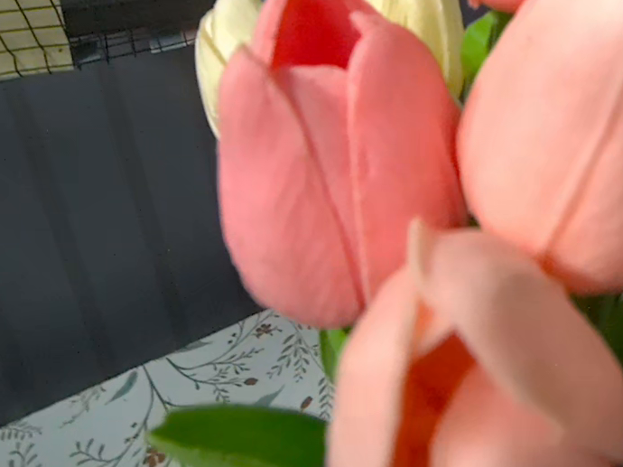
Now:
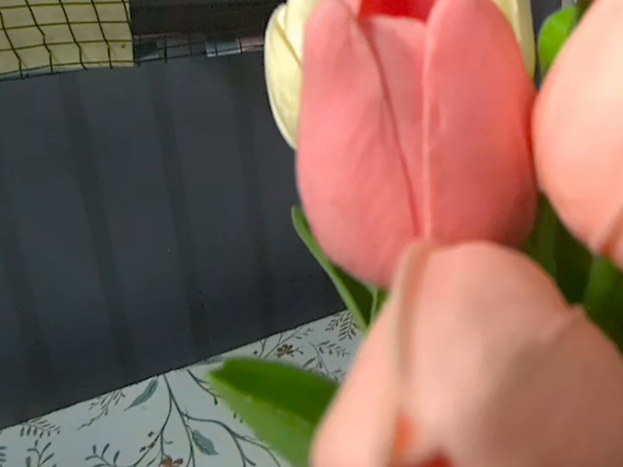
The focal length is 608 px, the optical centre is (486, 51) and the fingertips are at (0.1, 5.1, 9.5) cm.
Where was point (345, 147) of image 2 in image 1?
[273, 206]
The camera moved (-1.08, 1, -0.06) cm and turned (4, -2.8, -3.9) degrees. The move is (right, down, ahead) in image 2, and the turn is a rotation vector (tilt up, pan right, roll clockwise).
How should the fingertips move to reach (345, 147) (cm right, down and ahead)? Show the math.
Same point in image 1: (273, 206)
Lens distortion: small
Without the rotation = (273, 206) rotated by (-4, 2.8, 3.9) degrees = (291, 235)
Parallax in y = 235 - 147 = 88 px
Pixels from centre = 235 - 51 = 184 px
Depth = (focal length × move down - pixels from centre × move ahead) / parallax = (608 × 1 - 184 × (-0.06)) / 88 = (608 - (-11.04)) / 88 = 619.04 / 88 = 7.0 cm
Right of the camera = (x - centre x) × depth / focal length = (345 - 486) × 7.0 / 608 = -1.6 cm
Down from the camera = (y - centre y) × depth / focal length = (147 - 51) × 7.0 / 608 = 1.1 cm
Offset = (right, down, depth) - fingertips = (-1.6, 1.1, 7.0) - (0.1, 5.1, 9.5) = (-1.7, -4.0, -2.5) cm
Between the fingers? no
